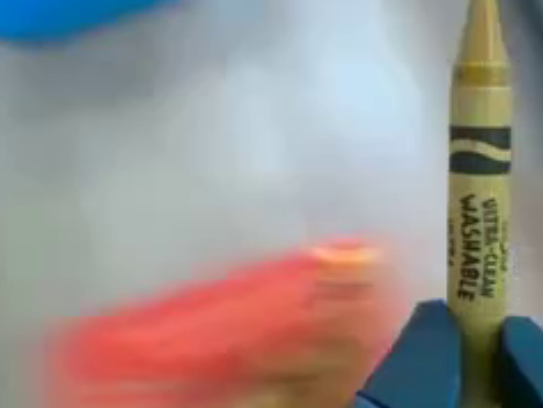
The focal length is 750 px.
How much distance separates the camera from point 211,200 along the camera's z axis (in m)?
0.314

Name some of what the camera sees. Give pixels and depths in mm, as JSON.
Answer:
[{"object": "yellow crayon", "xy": [477, 195], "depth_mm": 91}]

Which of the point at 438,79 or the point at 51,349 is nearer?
the point at 438,79

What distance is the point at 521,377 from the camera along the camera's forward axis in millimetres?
80

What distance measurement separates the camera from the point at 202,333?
27.8 centimetres

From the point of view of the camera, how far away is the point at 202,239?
311 mm

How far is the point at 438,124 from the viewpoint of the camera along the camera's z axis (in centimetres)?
28.6

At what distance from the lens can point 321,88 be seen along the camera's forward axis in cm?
30.9

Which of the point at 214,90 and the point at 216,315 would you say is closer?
the point at 216,315

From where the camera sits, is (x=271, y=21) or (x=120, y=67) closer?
(x=271, y=21)

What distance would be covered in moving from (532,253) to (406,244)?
0.048 m

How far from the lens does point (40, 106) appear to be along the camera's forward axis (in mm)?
357

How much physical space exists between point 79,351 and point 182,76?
0.399ft

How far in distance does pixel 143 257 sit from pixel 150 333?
0.150 feet

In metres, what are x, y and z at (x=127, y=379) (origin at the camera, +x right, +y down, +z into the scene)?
(-0.053, 0.067, 0.298)

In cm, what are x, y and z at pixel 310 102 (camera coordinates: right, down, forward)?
(1.7, -4.2, 30.9)

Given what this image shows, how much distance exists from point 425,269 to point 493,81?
191 millimetres

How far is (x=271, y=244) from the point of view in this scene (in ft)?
0.983
